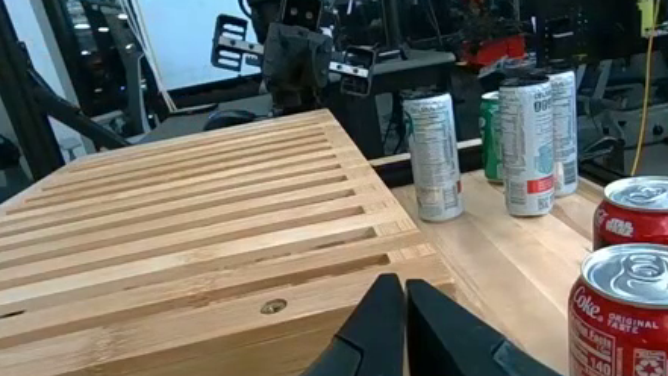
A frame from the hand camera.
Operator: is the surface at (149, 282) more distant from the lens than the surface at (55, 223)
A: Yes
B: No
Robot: B
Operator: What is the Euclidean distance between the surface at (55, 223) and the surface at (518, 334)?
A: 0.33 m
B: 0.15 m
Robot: A
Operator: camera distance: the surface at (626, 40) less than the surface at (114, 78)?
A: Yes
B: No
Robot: A
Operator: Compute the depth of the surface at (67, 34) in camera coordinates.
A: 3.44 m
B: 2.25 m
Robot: A
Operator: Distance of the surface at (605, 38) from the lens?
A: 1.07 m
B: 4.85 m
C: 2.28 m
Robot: C
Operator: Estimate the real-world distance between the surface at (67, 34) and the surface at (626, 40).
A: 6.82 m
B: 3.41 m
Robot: B
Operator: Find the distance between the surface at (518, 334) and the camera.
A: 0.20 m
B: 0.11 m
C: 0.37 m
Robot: C
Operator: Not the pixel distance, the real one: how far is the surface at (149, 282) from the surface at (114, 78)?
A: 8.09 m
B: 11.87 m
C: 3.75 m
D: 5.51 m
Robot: C
